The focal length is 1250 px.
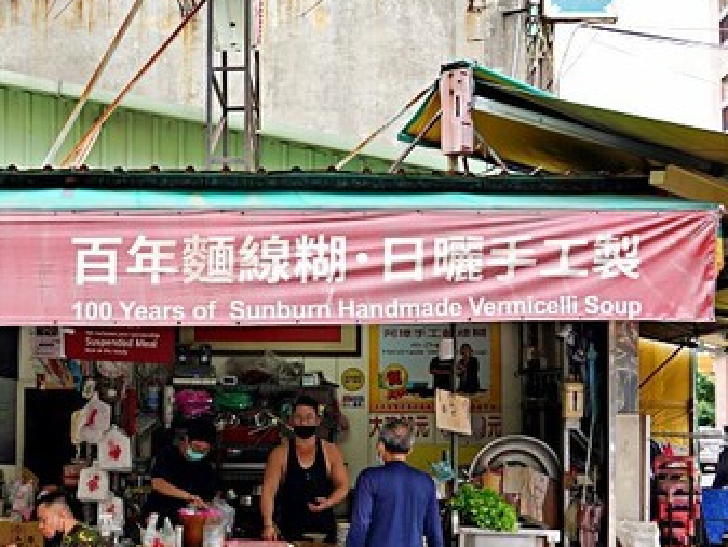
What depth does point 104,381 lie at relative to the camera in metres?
10.9

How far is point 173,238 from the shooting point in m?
7.58

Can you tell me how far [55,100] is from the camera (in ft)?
44.5

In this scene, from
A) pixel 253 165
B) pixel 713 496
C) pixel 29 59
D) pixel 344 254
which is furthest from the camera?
pixel 29 59

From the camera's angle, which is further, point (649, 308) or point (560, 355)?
point (560, 355)

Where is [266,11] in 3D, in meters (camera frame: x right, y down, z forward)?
(-1.37, -3.62, 17.54)

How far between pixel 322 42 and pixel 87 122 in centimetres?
469

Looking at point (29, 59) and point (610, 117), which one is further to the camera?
point (29, 59)

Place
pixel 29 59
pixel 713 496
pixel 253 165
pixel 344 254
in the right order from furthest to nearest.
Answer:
1. pixel 29 59
2. pixel 713 496
3. pixel 253 165
4. pixel 344 254

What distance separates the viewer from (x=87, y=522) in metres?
9.75

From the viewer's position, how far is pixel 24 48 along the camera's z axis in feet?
58.1

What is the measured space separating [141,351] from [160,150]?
11.0 ft

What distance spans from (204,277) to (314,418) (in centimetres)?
229

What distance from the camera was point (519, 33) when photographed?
17.5m

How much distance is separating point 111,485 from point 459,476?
9.88ft

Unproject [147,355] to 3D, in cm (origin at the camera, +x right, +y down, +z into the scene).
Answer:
(-195, 74, 1114)

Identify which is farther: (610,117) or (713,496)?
(713,496)

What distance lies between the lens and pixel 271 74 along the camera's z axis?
17393mm

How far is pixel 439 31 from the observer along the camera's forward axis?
57.3ft

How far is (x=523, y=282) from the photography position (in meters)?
7.73

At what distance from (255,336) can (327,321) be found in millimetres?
4799

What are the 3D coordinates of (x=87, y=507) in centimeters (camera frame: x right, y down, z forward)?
(-219, 185, 972)

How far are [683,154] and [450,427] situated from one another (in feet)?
8.96
